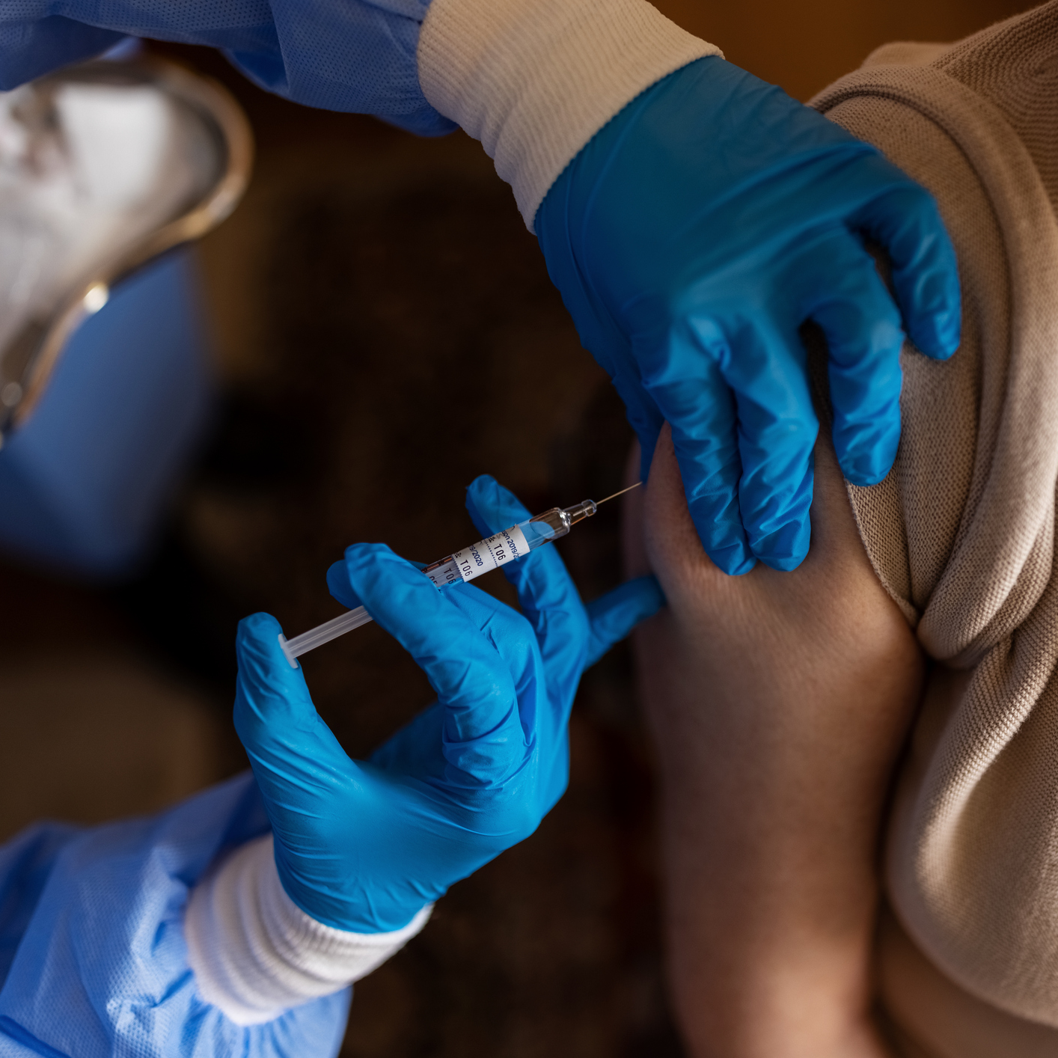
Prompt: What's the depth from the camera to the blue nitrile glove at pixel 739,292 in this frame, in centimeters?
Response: It's 41.3 cm away.

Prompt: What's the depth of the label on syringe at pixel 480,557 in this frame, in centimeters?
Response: It's 46.9 cm away.

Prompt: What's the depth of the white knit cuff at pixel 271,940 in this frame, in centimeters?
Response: It's 48.5 cm away.

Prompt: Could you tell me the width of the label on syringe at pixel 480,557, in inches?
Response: It's about 0.4 in across.

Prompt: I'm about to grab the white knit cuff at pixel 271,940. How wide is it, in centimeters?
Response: Maybe 7.4 cm.

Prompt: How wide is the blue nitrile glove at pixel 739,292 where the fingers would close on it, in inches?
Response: Probably around 4.6 in.

